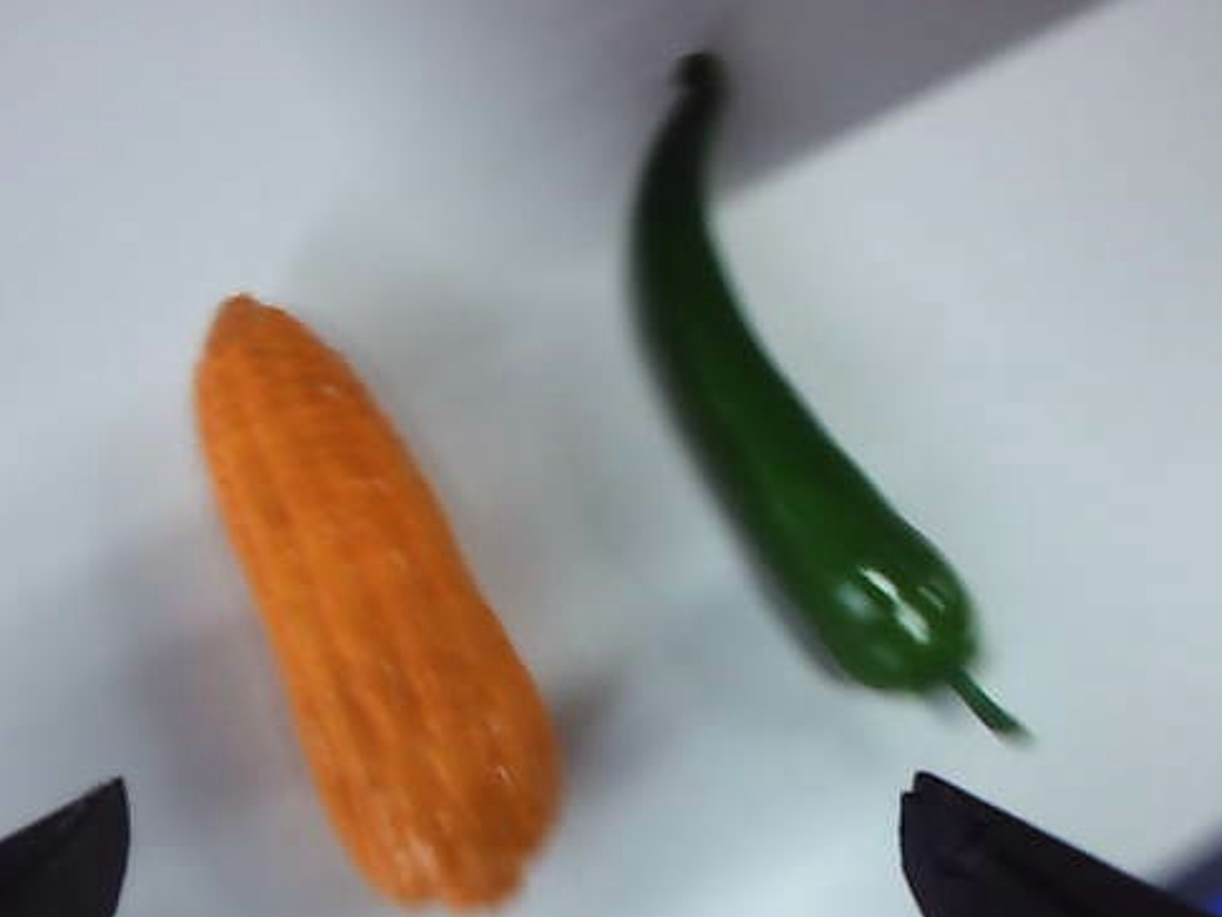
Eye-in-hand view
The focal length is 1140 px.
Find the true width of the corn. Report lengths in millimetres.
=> I'd estimate 40 millimetres.
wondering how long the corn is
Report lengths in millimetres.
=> Best guess, 141 millimetres.
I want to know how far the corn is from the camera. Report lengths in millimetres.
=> Close to 207 millimetres.
